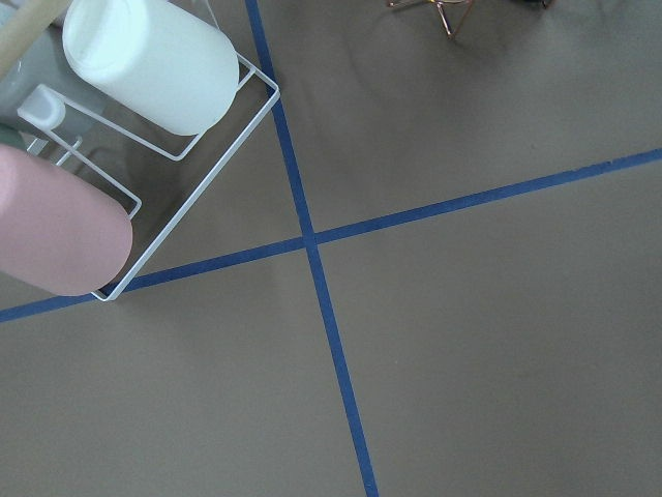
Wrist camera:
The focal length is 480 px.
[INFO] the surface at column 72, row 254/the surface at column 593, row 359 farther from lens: The surface at column 593, row 359.
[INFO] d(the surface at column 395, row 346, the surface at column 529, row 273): 13.0 cm.
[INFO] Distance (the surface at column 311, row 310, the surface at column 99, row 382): 18.8 cm.
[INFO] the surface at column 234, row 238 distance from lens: 41.4 cm.
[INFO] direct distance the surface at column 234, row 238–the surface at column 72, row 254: 13.7 cm.
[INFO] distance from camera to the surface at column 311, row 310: 40.9 cm.
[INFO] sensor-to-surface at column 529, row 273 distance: 41.0 cm.
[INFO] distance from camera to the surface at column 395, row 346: 40.6 cm.
